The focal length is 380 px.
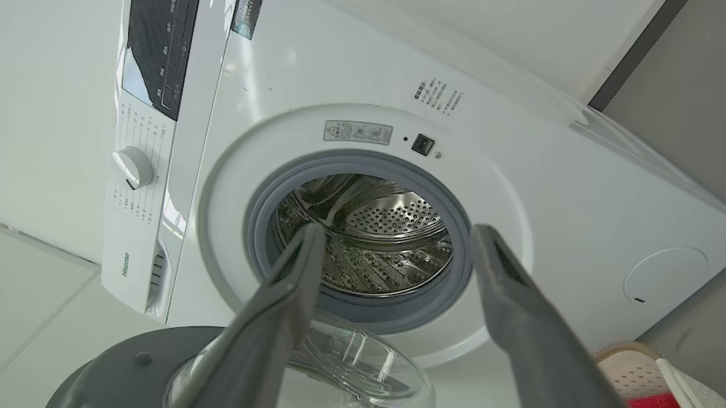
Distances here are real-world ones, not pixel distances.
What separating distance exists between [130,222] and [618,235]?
68.9 centimetres

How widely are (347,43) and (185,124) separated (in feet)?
0.749

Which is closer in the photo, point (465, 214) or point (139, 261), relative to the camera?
point (465, 214)

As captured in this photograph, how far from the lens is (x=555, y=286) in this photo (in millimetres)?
521

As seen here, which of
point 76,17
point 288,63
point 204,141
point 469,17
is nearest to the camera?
point 288,63

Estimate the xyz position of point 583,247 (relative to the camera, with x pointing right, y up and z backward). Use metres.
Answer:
(0.293, -0.059, -0.483)

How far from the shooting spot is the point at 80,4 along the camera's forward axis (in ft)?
3.929

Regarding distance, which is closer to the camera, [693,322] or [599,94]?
[693,322]

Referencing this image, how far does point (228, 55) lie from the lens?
1.395 feet

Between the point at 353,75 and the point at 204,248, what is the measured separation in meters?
0.349

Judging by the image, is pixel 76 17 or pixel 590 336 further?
pixel 76 17

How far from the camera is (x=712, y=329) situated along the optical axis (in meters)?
0.485

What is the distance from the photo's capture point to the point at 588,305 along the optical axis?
533 mm

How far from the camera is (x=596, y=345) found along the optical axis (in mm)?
572

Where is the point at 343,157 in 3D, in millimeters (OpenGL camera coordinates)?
(-24, 58, -483)

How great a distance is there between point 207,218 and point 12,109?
1.452 meters

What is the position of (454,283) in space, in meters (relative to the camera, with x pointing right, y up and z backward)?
(0.139, -0.122, -0.568)

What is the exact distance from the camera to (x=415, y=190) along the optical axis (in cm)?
48.6

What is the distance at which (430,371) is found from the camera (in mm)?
650

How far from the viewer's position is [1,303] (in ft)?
4.854

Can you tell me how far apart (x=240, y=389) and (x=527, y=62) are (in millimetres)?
1032

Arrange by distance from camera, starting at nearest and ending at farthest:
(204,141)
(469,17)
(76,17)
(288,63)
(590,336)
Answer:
(288,63), (204,141), (590,336), (469,17), (76,17)

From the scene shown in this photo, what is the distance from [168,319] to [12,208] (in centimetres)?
166.5
